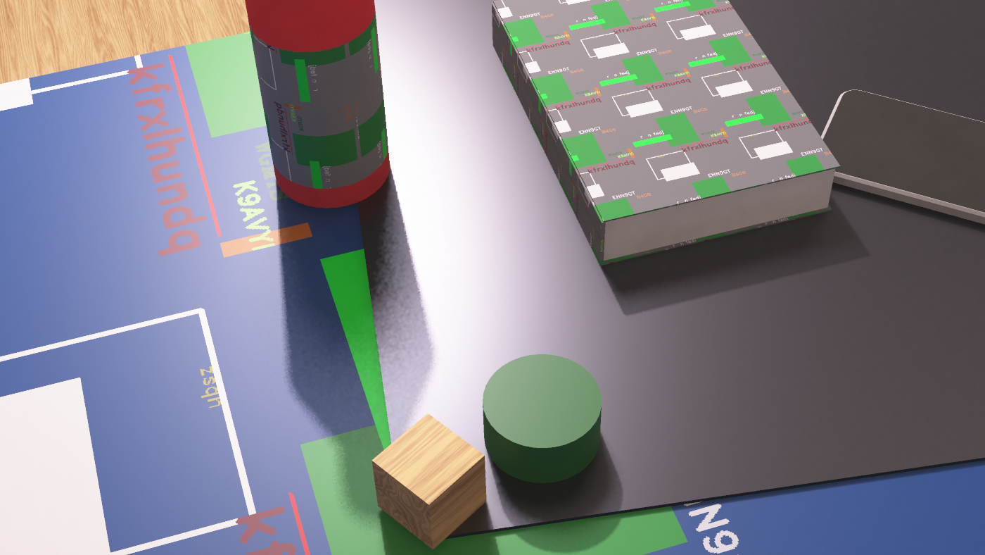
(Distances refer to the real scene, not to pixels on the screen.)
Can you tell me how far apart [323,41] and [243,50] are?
0.199 m

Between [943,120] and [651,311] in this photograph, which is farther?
[943,120]

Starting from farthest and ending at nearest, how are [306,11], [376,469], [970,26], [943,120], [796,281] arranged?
1. [970,26]
2. [943,120]
3. [796,281]
4. [306,11]
5. [376,469]

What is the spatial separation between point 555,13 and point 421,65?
3.48 inches

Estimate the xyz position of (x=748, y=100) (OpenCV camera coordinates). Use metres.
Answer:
(0.143, -0.099, 0.853)

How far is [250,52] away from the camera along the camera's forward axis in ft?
3.112

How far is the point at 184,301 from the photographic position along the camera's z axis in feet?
2.648

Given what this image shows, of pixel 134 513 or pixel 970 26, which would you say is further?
pixel 970 26

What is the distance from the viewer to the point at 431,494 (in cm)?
67.3

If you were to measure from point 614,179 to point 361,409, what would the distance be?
0.603ft

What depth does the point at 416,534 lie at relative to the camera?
0.699 meters

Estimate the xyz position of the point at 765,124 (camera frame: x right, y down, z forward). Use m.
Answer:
(0.150, -0.084, 0.839)

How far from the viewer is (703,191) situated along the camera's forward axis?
0.804 meters

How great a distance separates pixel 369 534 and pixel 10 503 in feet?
0.567

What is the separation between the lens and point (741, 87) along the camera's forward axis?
33.88 inches

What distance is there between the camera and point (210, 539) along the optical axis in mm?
705

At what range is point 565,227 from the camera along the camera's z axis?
0.835m
